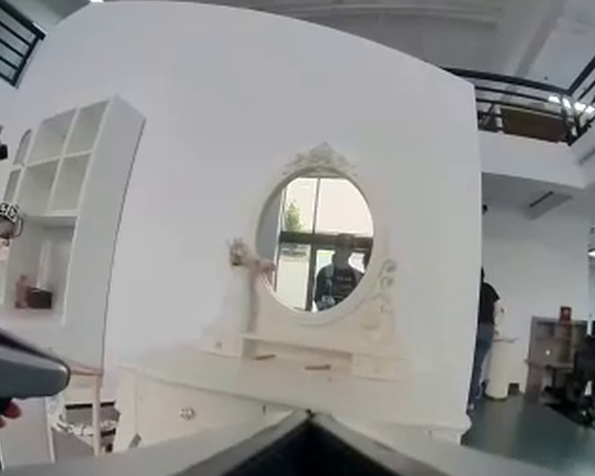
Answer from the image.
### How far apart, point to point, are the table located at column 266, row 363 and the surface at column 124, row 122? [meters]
Roughly 1.355 meters in a straight line.

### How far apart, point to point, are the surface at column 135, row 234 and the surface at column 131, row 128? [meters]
Roughly 0.568 meters in a straight line.

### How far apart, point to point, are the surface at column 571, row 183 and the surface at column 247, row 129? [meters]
Roughly 3.137 meters in a straight line.

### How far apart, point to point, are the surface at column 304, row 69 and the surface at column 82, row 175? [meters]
Roughly 1.159 meters in a straight line.

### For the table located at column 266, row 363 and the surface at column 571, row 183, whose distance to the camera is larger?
The farther one is the surface at column 571, row 183.

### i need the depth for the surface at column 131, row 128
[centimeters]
139.3 centimeters, roughly.

